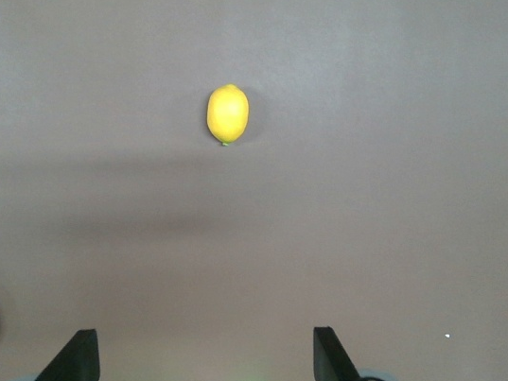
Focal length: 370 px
- the lemon lateral displacement from the gripper axis: Right: 0.009 meters.
- TCP advance needed to reach the lemon: 0.390 meters.
- vertical gripper jog to the lemon in wrist frame: Up: 0.155 meters.
